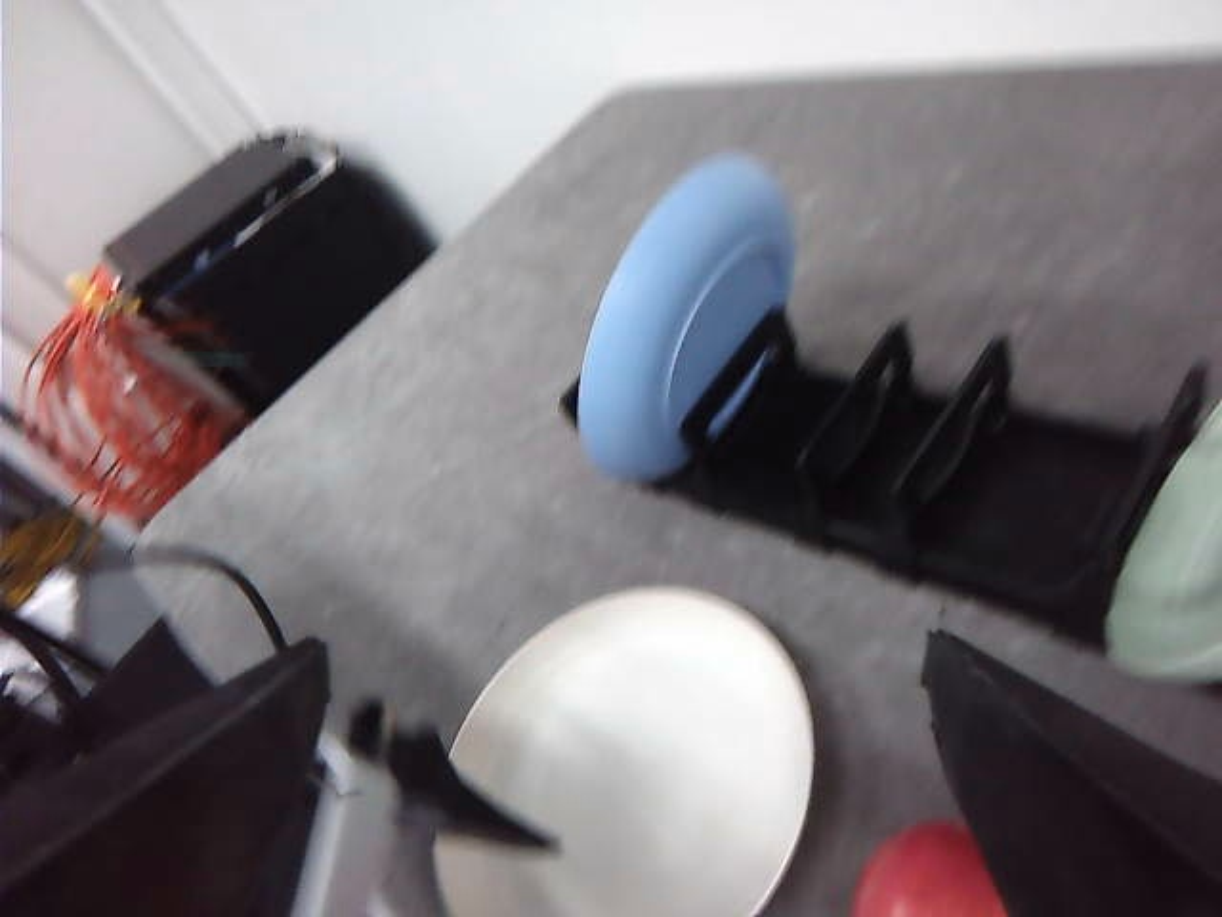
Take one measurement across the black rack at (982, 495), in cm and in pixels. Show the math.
True span ≈ 22.5 cm
Edges: (733, 357), (1148, 505)
Span in the image = sqrt((1148 - 733)^2 + (505 - 357)^2) = 441 px
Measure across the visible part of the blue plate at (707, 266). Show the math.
True span ≈ 17.9 cm
Edges: (592, 459), (767, 175)
Span in the image = sqrt((767 - 592)^2 + (459 - 175)^2) = 334 px
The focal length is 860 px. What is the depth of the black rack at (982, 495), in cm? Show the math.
Distance from the camera = focal length * true span / span in the image = 860 * 22.5 / 441 = 43.9 cm
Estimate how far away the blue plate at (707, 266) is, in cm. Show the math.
Distance from the camera = focal length * true span / span in the image = 860 * 17.9 / 334 = 46.1 cm
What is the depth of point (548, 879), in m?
0.42
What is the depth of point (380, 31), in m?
1.31
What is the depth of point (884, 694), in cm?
41.3
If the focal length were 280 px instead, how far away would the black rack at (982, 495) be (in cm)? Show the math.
Distance from the camera = focal length * true span / span in the image = 280 * 22.5 / 441 = 14.3 cm
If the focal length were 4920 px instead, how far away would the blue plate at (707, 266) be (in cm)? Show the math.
Distance from the camera = focal length * true span / span in the image = 4920 * 17.9 / 334 = 263.7 cm
